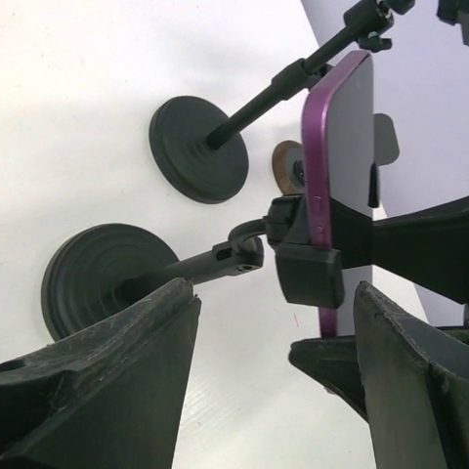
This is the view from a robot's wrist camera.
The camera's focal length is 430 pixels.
<question>Determine the axial distance between the fingertips and the phone. Use a full sentence.</question>
<answer>In the pointing direction, the distance still to close between the jaws and the phone is 3.6 cm.</answer>
<question>Please say if the phone is on the left or right of the tool. Use a full sentence.</question>
<answer>Horizontally, the phone is offset from the gripper to the right.</answer>
